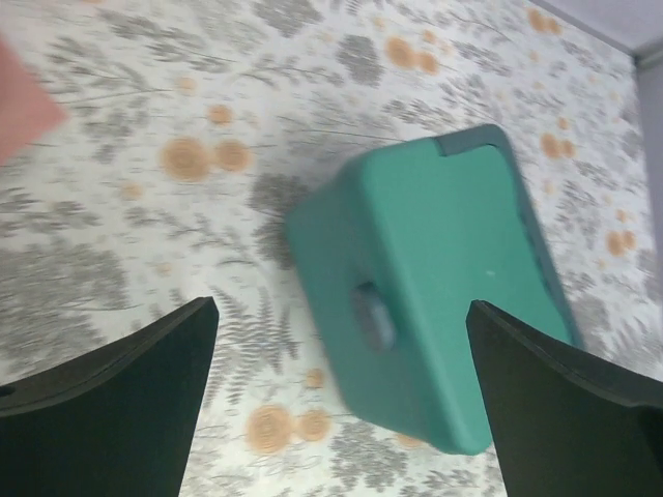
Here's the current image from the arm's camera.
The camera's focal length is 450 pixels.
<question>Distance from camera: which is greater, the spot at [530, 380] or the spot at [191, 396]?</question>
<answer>spot at [191, 396]</answer>
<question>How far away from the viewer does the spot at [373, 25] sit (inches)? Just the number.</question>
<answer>19.9</answer>
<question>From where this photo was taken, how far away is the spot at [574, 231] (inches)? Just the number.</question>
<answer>23.8</answer>
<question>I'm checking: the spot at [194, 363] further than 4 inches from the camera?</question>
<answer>yes</answer>
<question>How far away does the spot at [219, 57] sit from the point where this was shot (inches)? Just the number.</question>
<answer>16.3</answer>
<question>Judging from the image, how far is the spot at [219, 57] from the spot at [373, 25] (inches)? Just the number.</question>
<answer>7.6</answer>
